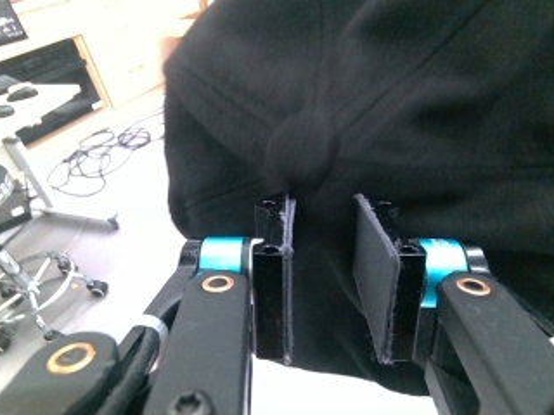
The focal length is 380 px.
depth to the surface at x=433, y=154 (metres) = 0.12
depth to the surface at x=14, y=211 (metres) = 1.91
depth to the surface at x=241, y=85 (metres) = 0.16
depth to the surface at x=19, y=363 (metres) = 1.24
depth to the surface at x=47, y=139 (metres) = 2.39
